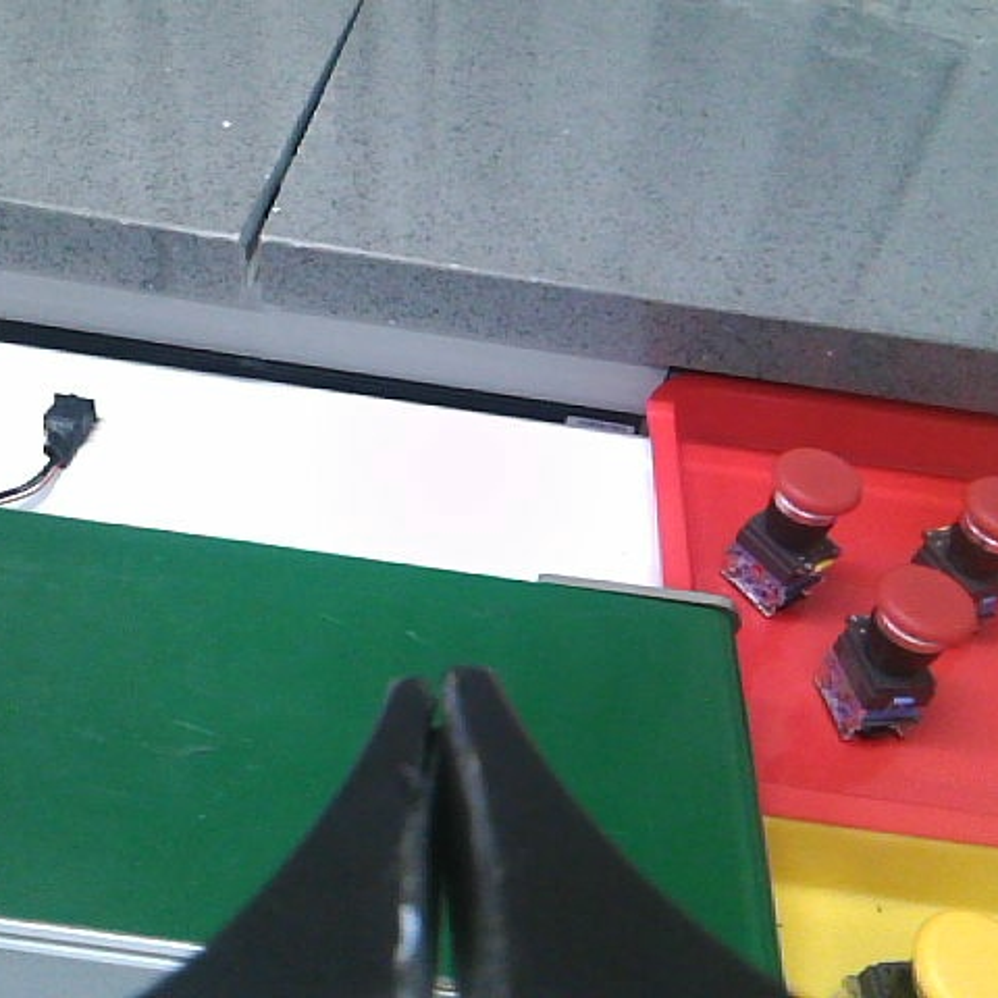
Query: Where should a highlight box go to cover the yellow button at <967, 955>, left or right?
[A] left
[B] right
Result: [B] right
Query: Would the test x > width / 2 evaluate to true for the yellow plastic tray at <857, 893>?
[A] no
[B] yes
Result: [B] yes
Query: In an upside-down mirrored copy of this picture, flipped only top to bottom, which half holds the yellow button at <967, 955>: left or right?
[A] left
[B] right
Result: [B] right
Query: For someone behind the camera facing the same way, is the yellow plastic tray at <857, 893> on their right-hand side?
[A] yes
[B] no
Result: [A] yes
